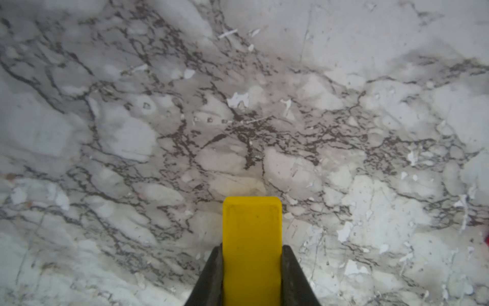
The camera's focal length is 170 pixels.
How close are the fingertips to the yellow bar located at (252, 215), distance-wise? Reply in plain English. Around 1.0 inches to the yellow bar.
